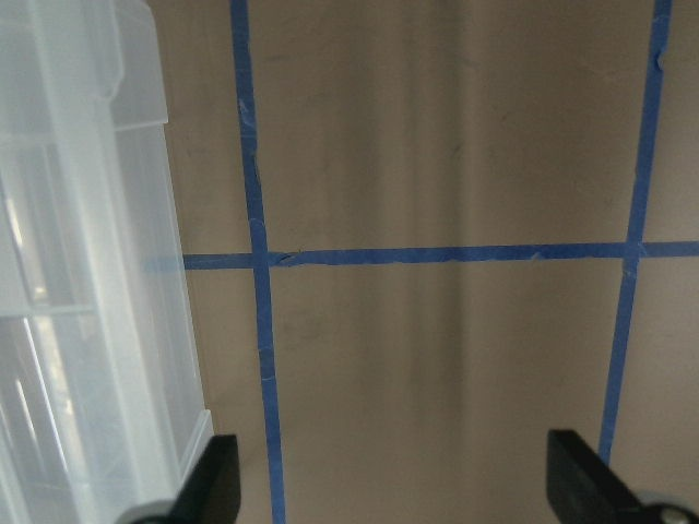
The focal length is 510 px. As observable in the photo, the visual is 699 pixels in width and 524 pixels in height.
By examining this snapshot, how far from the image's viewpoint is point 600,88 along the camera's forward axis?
29.5cm

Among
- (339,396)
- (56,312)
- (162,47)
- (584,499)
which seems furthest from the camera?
(339,396)

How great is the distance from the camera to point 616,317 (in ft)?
1.100

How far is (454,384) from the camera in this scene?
349 mm

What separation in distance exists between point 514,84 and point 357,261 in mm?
140

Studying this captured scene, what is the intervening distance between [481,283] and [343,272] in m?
0.089

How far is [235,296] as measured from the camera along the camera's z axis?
1.081 ft

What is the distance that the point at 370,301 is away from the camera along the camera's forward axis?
33.1 centimetres

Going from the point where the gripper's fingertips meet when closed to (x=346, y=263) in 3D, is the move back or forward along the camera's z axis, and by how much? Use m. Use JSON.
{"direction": "forward", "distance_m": 0.164}

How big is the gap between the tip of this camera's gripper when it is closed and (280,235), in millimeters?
184

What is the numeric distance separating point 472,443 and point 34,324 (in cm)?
28.6

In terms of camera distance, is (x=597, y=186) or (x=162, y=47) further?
(x=597, y=186)

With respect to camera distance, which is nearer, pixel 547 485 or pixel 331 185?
pixel 547 485

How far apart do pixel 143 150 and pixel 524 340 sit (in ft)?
0.875

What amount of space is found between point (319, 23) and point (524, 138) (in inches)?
5.37

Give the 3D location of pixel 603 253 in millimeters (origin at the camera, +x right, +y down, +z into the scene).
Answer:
(160, -5, 323)

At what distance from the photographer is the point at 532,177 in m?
0.309

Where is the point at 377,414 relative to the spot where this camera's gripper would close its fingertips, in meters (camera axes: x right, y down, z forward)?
(0.006, 0.049, 0.195)

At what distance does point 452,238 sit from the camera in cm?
32.0

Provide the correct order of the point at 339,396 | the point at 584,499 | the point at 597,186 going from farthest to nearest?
the point at 339,396 > the point at 597,186 > the point at 584,499

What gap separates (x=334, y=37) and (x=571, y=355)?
25.3cm

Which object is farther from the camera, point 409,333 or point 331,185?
point 409,333

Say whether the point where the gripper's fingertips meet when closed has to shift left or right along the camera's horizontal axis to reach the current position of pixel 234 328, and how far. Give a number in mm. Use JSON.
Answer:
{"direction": "left", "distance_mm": 89}

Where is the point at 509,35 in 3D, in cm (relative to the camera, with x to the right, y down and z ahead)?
(8.9, -12.8, 28.7)

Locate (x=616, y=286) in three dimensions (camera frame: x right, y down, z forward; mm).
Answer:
(172, 16, 329)

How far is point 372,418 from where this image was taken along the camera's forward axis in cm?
35.6

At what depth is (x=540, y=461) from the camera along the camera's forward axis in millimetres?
367
